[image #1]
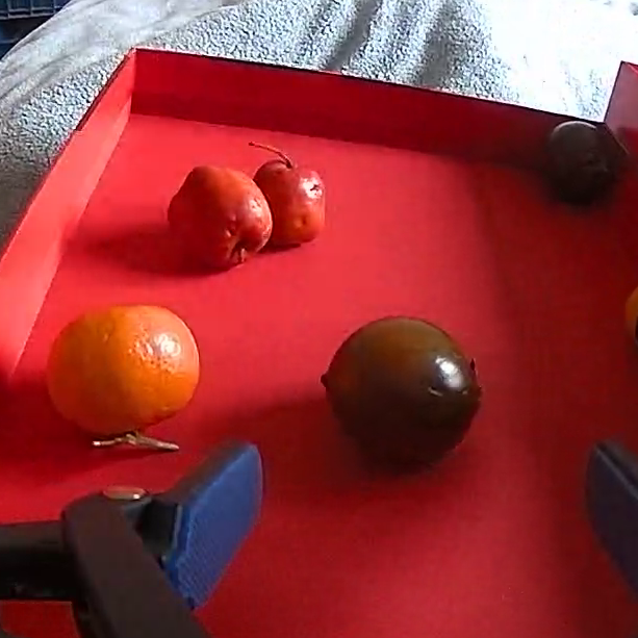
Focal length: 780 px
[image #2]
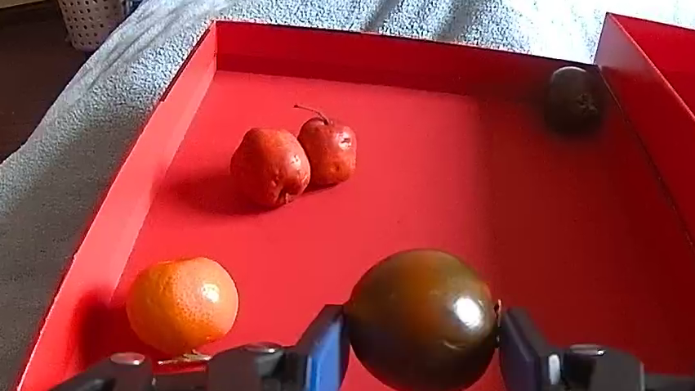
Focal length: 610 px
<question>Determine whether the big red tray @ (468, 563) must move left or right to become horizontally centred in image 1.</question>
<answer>left</answer>
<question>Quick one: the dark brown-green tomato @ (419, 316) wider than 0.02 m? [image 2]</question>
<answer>yes</answer>
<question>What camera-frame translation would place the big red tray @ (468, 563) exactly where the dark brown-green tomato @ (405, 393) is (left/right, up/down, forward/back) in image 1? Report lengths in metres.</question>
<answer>0.016 m left / 0.042 m up / 0.011 m forward</answer>
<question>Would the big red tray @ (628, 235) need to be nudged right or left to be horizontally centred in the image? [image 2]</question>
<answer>left</answer>
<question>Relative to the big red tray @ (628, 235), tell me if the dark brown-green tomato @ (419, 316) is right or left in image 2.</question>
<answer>left</answer>
